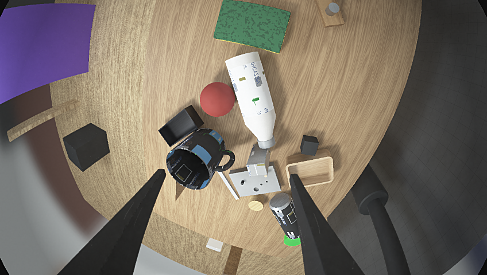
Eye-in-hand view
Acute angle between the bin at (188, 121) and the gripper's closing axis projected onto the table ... 34°
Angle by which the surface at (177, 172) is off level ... 89°
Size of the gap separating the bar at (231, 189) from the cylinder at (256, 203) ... 3 cm
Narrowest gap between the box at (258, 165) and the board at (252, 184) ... 2 cm
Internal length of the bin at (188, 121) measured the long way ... 9 cm
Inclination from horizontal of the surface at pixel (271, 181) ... 0°
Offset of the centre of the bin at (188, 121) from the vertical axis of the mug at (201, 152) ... 7 cm
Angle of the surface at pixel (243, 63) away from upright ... 79°
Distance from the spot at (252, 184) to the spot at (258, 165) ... 11 cm
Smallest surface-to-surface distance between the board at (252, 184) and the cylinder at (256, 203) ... 1 cm
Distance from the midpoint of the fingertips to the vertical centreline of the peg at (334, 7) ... 20 cm
